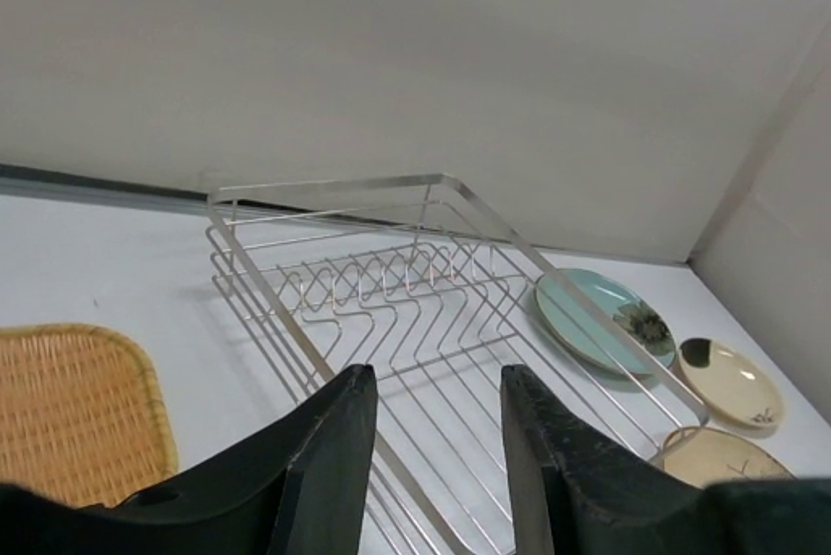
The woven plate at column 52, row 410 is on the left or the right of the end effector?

Left.

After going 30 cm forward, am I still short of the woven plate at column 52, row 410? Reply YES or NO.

NO.

